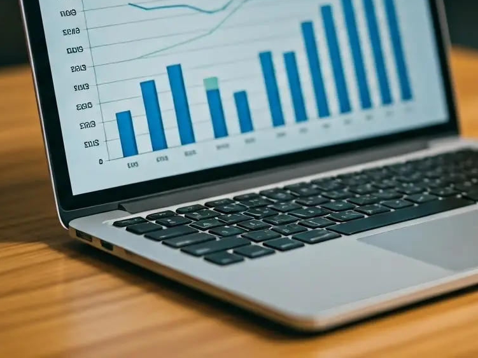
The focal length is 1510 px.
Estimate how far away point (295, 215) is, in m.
0.747
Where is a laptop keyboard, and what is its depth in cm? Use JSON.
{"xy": [341, 204], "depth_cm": 76.3}
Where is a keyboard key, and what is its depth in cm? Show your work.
Location: (400, 215)
Opposite edges: (326, 229), (471, 201)
Span in the image = √((471 - 326)² + (229 - 201)²) = 148 px
Actual span ≈ 7.3 cm
Distance = focal length · actual span / span in the image = 1510 · 7.3 / 148 = 74.5 cm
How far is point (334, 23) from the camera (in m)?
0.874
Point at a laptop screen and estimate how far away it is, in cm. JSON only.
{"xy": [231, 12], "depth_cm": 83.4}
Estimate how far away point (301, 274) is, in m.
0.672
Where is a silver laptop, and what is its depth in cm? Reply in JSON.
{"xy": [278, 86], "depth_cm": 84.3}
